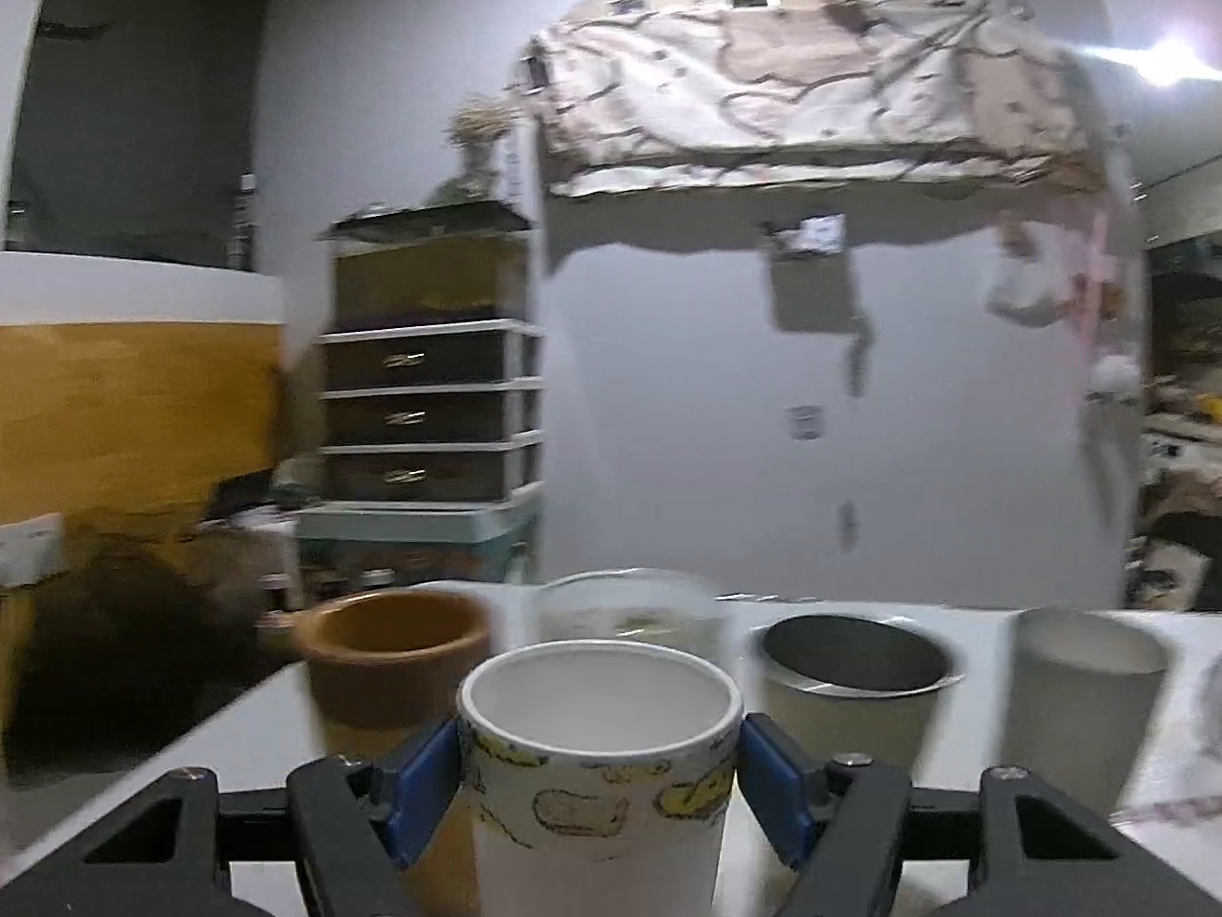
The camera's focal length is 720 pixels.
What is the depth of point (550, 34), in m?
1.041
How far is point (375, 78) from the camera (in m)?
1.145
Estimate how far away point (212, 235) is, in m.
1.144
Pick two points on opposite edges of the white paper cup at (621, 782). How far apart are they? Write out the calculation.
Physical span ≈ 4.9 cm
Endpoints: (467, 782), (732, 782)
Apparent span = 732 - 467 = 265 px
